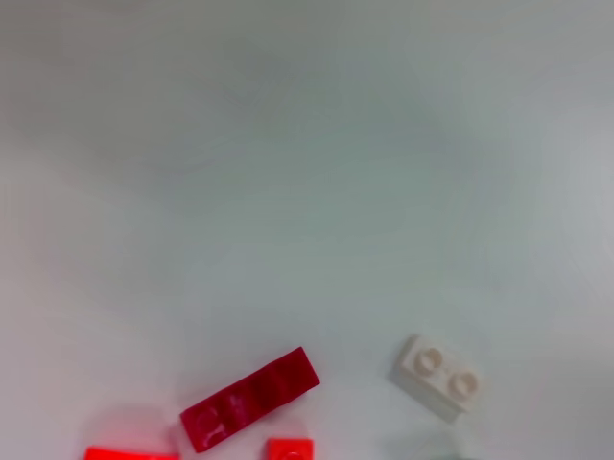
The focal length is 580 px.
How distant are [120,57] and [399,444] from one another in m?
0.196

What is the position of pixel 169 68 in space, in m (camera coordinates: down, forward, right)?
(-0.072, 0.255, -0.057)

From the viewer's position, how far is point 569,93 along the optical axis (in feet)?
0.941

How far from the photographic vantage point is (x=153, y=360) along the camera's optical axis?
219 mm

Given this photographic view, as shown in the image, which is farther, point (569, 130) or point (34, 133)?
point (569, 130)

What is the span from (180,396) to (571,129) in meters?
0.214

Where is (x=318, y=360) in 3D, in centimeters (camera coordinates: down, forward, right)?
(5.0, 23.0, 0.7)

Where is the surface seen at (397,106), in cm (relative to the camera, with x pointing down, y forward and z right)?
(-5.8, 26.9, 4.4)

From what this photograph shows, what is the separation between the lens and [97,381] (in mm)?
214

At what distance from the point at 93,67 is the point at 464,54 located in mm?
171

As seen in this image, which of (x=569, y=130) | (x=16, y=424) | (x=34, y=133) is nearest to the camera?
(x=16, y=424)

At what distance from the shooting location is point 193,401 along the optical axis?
21.8 centimetres

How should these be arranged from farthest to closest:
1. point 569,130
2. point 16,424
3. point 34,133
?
point 569,130
point 34,133
point 16,424

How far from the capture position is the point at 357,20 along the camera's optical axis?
279 millimetres

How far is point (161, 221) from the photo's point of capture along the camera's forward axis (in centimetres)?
23.5

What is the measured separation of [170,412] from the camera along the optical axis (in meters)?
0.215

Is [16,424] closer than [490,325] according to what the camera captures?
Yes

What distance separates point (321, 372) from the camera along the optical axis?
22.9cm

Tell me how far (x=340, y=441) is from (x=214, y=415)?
50mm

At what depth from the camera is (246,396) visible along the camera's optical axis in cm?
21.4

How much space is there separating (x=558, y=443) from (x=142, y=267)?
180mm

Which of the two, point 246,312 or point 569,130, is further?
point 569,130
